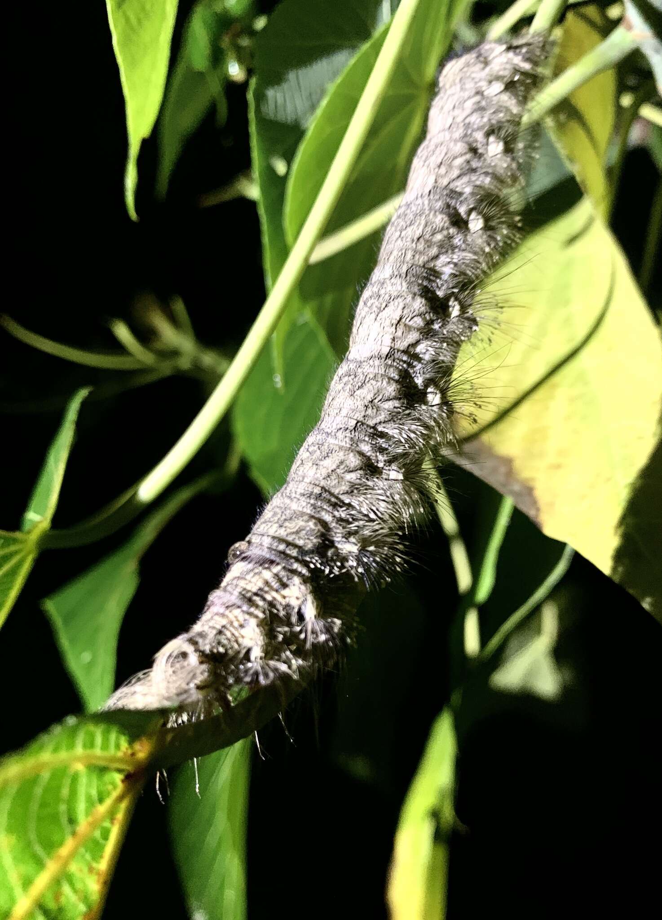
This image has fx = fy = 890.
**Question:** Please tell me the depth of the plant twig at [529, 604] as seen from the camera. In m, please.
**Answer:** About 0.085 meters.

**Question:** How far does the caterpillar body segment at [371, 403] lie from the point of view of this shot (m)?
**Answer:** About 0.072 meters.

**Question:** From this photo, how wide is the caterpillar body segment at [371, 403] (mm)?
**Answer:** About 10 millimeters.

